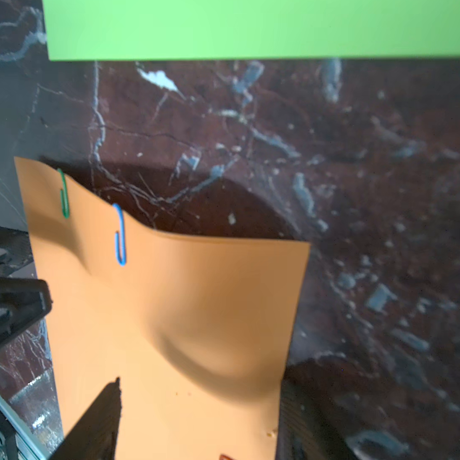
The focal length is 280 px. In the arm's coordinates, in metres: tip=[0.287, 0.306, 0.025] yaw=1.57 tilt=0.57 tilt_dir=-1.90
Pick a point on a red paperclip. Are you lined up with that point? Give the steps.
Red paperclip: pixel (224, 458)
Where the gripper would land: (218, 372)
Offset right in the picture ≈ 0.003 m
Offset up in the picture ≈ -0.041 m
Picture right, in the arm's axes = (cos(yaw), sin(yaw)) = (cos(1.57), sin(1.57)) = (0.001, 1.000)
Picture up, in the arm's axes = (-sin(yaw), cos(yaw)) = (-1.000, 0.001)
Move = offset right * picture right + offset up * picture up = 0.003 * (0.001, 1.000) + (-0.041) * (-1.000, 0.001) = (0.041, 0.003) m
New position = tip + move = (0.287, 0.306) + (0.041, 0.003) = (0.328, 0.309) m
Distance to move = sqrt(0.041^2 + 0.003^2) = 0.041 m
Lined up (within 0.02 m)? 0.041 >= 0.02, so no
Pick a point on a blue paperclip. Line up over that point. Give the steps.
Blue paperclip: pixel (120, 233)
Where the gripper would land: (218, 372)
Offset right in the picture ≈ -0.045 m
Offset up in the picture ≈ 0.043 m
Picture right, in the arm's axes = (cos(yaw), sin(yaw)) = (cos(1.57), sin(1.57)) = (0.001, 1.000)
Picture up, in the arm's axes = (-sin(yaw), cos(yaw)) = (-1.000, 0.001)
Move = offset right * picture right + offset up * picture up = -0.045 * (0.001, 1.000) + 0.043 * (-1.000, 0.001) = (-0.043, -0.045) m
New position = tip + move = (0.287, 0.306) + (-0.043, -0.045) = (0.244, 0.261) m
Distance to move = sqrt((-0.043)^2 + (-0.045)^2) = 0.062 m
Lined up before moving (within 0.02 m)? 0.062 >= 0.02, so no
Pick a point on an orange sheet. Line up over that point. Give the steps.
Orange sheet: pixel (177, 322)
Where the gripper would land: (218, 372)
Offset right in the picture ≈ -0.017 m
Offset up in the picture ≈ 0.014 m
Picture right, in the arm's axes = (cos(yaw), sin(yaw)) = (cos(1.57), sin(1.57)) = (0.001, 1.000)
Picture up, in the arm's axes = (-sin(yaw), cos(yaw)) = (-1.000, 0.001)
Move = offset right * picture right + offset up * picture up = -0.017 * (0.001, 1.000) + 0.014 * (-1.000, 0.001) = (-0.014, -0.017) m
New position = tip + move = (0.287, 0.306) + (-0.014, -0.017) = (0.273, 0.289) m
Distance to move = sqrt((-0.014)^2 + (-0.017)^2) = 0.022 m
Lined up before moving (within 0.02 m)? 0.022 >= 0.02, so no
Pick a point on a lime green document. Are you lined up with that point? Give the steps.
Lime green document: pixel (104, 22)
Where the gripper would land: (218, 372)
Offset right in the picture ≈ -0.044 m
Offset up in the picture ≈ 0.111 m
Picture right, in the arm's axes = (cos(yaw), sin(yaw)) = (cos(1.57), sin(1.57)) = (0.001, 1.000)
Picture up, in the arm's axes = (-sin(yaw), cos(yaw)) = (-1.000, 0.001)
Move = offset right * picture right + offset up * picture up = -0.044 * (0.001, 1.000) + 0.111 * (-1.000, 0.001) = (-0.111, -0.044) m
New position = tip + move = (0.287, 0.306) + (-0.111, -0.044) = (0.176, 0.262) m
Distance to move = sqrt((-0.111)^2 + (-0.044)^2) = 0.119 m
Lined up (within 0.02 m)? 0.119 >= 0.02, so no
